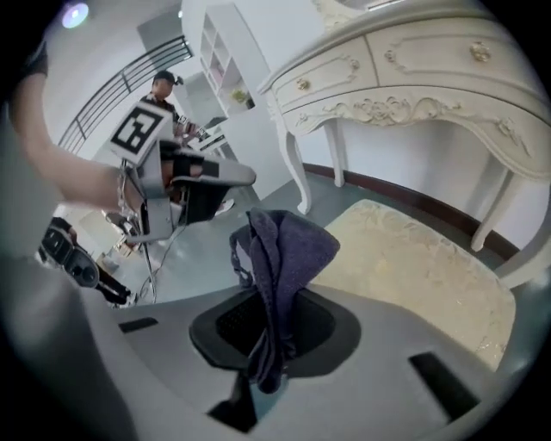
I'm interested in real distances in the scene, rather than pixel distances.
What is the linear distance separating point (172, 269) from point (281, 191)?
1.348 meters

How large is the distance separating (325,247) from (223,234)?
45.34 inches

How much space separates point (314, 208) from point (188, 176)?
2.802 ft

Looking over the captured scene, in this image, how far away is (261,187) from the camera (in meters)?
1.210

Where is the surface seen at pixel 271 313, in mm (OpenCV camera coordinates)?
(-4, 70, 79)

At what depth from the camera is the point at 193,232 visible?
1.388 metres

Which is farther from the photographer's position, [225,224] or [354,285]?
[225,224]

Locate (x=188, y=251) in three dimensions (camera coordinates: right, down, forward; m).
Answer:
(-0.902, 0.357, 1.134)

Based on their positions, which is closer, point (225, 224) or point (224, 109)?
point (225, 224)

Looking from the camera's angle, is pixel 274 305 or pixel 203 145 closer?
pixel 274 305

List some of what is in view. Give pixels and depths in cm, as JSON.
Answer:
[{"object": "dark cloth", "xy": [280, 251], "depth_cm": 9.3}]

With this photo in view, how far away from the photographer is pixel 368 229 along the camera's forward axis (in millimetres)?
170

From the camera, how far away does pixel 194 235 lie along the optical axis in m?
1.317

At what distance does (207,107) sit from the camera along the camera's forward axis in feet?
5.727

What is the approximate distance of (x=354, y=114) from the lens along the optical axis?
0.248 metres

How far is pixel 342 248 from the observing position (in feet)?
0.548

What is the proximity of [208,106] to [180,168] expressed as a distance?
2.749 metres

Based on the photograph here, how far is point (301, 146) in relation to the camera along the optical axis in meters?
1.160
